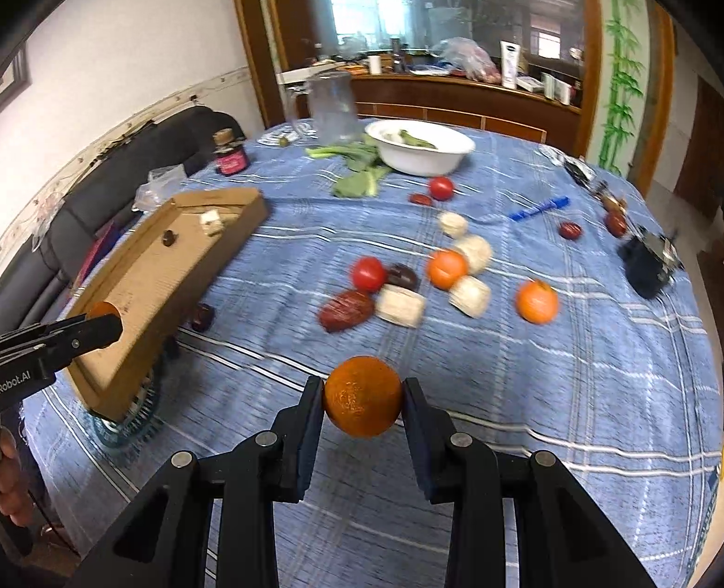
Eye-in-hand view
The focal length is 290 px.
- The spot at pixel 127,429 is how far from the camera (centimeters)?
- 16.3 cm
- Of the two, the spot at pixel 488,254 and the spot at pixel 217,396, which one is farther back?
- the spot at pixel 488,254
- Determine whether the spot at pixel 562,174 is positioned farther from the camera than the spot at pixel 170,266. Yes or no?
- yes
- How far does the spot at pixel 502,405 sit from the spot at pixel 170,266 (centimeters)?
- 37.9 cm
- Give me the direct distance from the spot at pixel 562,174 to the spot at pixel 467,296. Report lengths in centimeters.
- 36.6 cm
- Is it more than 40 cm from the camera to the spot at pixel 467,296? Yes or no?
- no
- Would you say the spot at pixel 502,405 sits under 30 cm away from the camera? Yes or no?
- yes
